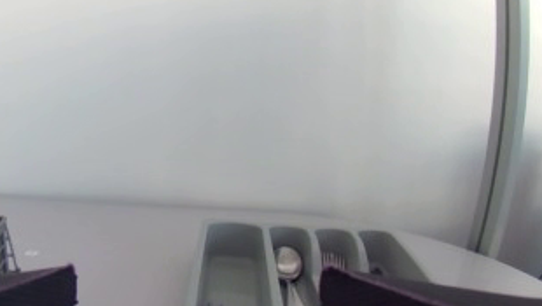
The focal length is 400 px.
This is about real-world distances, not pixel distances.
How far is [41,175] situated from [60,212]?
0.13 meters

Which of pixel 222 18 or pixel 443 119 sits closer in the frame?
pixel 222 18

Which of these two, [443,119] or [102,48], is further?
[443,119]

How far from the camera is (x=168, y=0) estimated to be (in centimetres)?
72.6

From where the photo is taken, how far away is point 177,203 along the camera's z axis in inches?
31.42

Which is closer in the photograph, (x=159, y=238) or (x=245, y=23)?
(x=159, y=238)

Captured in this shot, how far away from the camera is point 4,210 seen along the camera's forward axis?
62.8 cm

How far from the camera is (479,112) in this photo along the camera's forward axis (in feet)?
2.92

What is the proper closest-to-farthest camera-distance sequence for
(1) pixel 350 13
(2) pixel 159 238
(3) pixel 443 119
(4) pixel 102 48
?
(2) pixel 159 238
(4) pixel 102 48
(1) pixel 350 13
(3) pixel 443 119

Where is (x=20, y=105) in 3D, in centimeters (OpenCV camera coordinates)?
(-51.3, -10.6, 70.2)

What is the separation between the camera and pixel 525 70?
59.6 cm

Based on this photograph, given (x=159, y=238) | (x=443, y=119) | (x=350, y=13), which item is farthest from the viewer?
(x=443, y=119)

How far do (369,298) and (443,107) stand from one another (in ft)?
2.89

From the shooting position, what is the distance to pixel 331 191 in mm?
853

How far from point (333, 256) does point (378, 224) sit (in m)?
0.38

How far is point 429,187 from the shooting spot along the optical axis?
0.90 metres

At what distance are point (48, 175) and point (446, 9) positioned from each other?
3.177ft

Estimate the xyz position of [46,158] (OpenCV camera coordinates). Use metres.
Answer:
(-0.463, 0.007, 0.732)

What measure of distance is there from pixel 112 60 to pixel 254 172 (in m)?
0.36

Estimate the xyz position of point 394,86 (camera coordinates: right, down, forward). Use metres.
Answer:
(0.273, -0.145, 0.839)

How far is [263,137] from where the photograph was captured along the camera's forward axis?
0.81 metres

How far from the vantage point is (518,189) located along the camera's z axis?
36.58 inches

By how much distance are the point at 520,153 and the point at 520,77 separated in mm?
133
